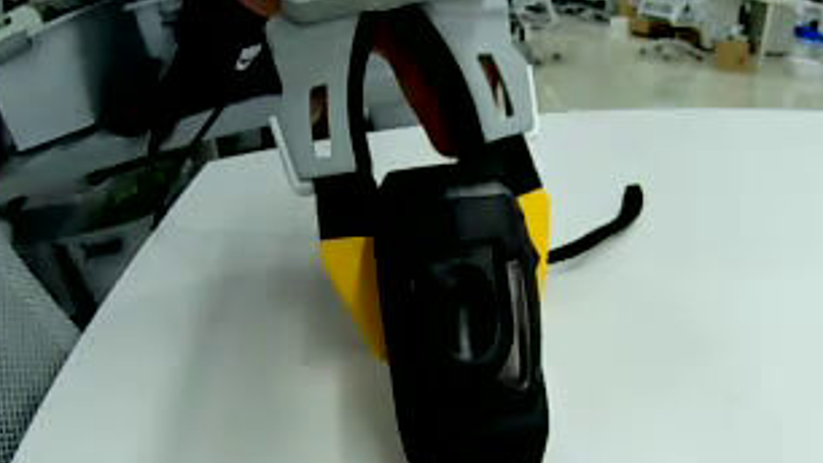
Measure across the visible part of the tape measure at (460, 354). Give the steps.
True size ≈ 4.5 cm
Edge pixels: (389, 363), (541, 344)
Size in the image = sqrt((541 - 389)^2 + (363 - 344)^2) = 153 px
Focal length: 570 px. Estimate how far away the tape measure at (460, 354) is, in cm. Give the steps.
Depth = focal length * true size / size in the image = 570 * 4.5 / 153 = 16.8 cm
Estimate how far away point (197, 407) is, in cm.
20.9
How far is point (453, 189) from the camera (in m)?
0.17
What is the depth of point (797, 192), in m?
0.35
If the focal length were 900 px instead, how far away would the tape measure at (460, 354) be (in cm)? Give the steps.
Depth = focal length * true size / size in the image = 900 * 4.5 / 153 = 26.5 cm
